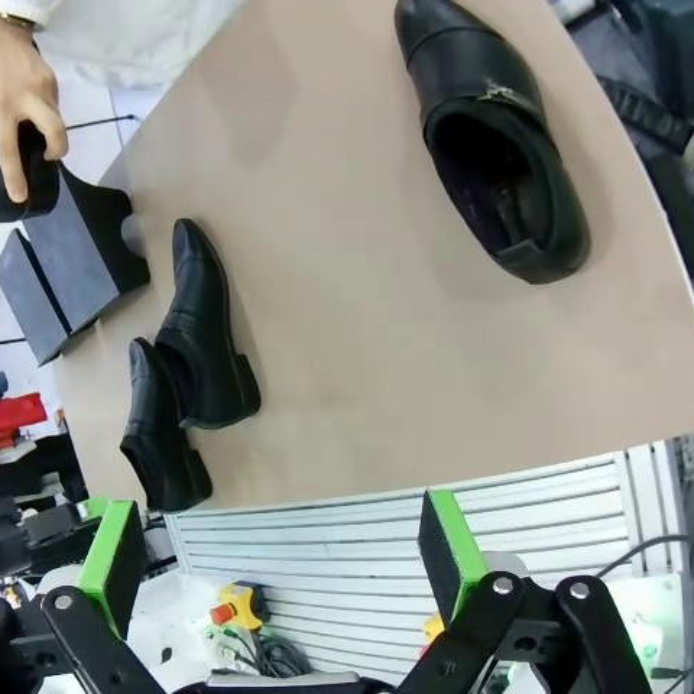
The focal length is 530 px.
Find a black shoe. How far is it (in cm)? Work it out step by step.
Location: (213, 376)
Opposite edges: (158, 335), (229, 315)
Span in pixels = sqrt((229 - 158)^2 + (335 - 315)^2) = 74 px
Real span ≈ 9.1 cm
Depth = focal length * real span / span in pixels = 530 * 9.1 / 74 = 65.2 cm
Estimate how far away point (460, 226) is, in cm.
41.8
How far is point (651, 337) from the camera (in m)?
0.315
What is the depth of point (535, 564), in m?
0.535
